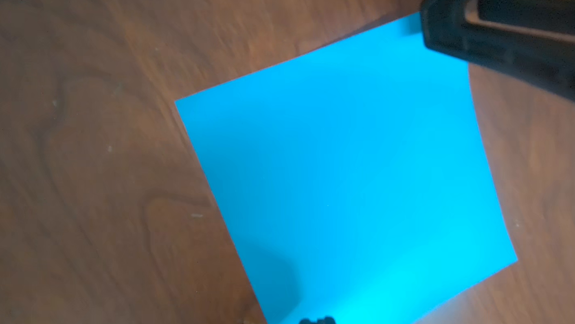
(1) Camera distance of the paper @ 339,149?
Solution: about 11.0 centimeters
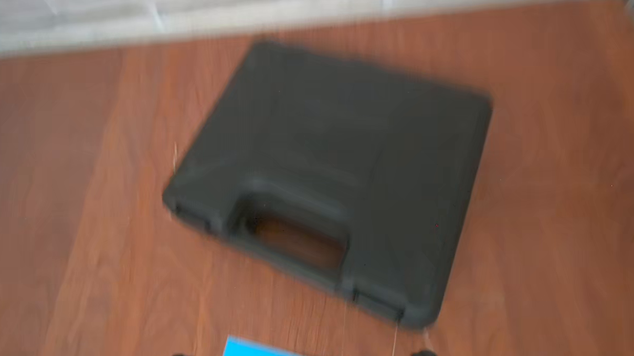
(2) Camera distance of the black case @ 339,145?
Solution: about 28.9 centimeters
